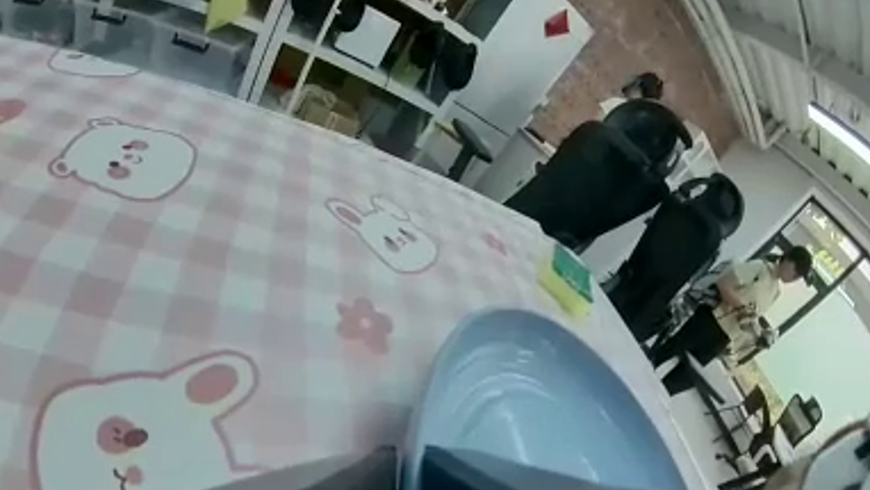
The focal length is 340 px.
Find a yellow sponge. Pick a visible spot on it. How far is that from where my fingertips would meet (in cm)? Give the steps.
Where the fingertips would meet: pixel (421, 437), depth ≈ 11.0 cm
Yellow sponge: pixel (563, 274), depth ≈ 33.9 cm
Forward = object depth - fingertip depth = 33.9 - 11.0 = 22.9 cm
Right of the fingertips ≈ 16.5 cm
Down from the fingertips ≈ -5.9 cm
Straight-line distance = sqrt(forward^2 + right^2 + down^2) = sqrt(22.9^2 + 16.5^2 + (-5.9)^2) = 28.8 cm
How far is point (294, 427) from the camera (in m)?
0.124
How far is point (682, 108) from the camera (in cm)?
265.1
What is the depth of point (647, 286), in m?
0.976
